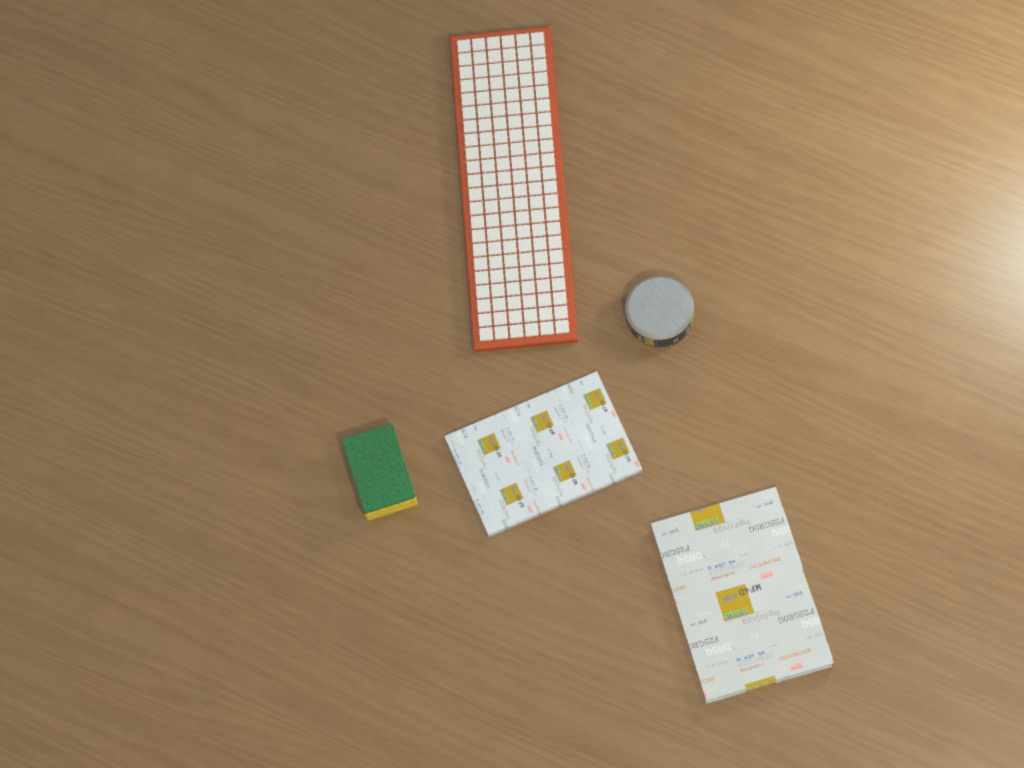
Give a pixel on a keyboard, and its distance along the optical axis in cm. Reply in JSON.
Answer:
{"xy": [513, 190], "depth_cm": 437.6}

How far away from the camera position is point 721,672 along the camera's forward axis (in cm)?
413.5

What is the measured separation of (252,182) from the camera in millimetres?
4424

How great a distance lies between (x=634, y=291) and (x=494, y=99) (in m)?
0.328

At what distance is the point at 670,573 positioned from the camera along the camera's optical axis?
4183 mm

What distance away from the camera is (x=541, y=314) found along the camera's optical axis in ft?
14.144

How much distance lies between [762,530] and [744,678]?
187mm

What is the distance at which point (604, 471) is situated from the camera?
13.913 ft

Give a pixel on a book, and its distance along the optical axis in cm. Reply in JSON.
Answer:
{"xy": [742, 595], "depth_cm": 416.7}

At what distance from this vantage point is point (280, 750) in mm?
4159

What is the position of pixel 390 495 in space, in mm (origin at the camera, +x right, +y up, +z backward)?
(-148, -136, -4227)

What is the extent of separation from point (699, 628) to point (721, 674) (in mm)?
63

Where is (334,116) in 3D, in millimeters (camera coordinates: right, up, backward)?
(-228, 343, -4447)

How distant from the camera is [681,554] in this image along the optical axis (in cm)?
419.1

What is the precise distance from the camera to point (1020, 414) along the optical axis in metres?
4.235

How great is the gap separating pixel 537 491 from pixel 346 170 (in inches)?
19.85
